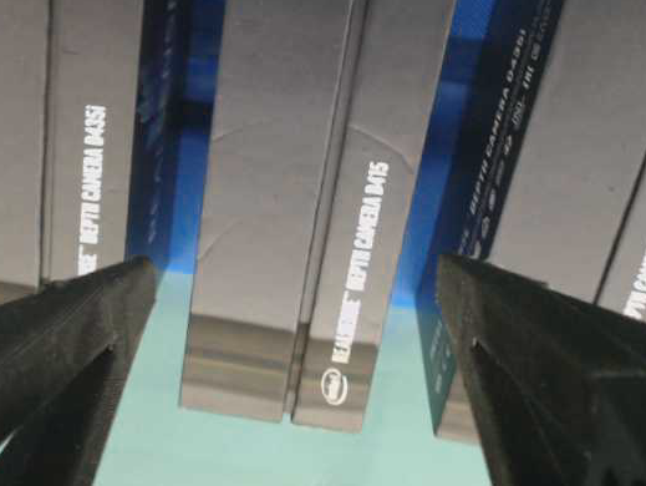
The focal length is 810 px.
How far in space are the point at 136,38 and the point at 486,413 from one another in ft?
0.416

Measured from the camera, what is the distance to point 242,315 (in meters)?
0.224

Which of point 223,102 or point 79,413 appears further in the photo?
point 223,102

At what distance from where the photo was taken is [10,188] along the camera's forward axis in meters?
0.211

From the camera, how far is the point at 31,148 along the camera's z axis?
0.680ft

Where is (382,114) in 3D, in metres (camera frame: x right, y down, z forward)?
(0.015, -0.032, 0.201)

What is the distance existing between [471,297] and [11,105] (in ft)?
0.438

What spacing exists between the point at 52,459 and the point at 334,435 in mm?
263

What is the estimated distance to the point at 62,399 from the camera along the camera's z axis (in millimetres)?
126

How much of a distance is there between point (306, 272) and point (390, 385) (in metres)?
0.156

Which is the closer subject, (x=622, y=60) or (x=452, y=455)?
(x=622, y=60)

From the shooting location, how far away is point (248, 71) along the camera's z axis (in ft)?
0.651

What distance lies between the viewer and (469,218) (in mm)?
246

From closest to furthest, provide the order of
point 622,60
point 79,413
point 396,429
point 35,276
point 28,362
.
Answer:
point 28,362 → point 79,413 → point 622,60 → point 35,276 → point 396,429

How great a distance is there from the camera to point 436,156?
0.301 m

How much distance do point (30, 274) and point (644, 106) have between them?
0.166m

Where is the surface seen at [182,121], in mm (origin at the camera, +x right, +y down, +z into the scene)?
(-52, -45, 297)

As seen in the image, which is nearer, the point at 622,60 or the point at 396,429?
the point at 622,60

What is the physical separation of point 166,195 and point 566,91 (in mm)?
143

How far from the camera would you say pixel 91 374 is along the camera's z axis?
0.426 feet

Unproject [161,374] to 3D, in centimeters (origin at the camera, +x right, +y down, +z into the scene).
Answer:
(-7.2, 5.8, 35.8)

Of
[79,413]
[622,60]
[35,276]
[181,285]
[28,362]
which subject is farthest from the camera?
[181,285]

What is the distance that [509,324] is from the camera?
0.372ft
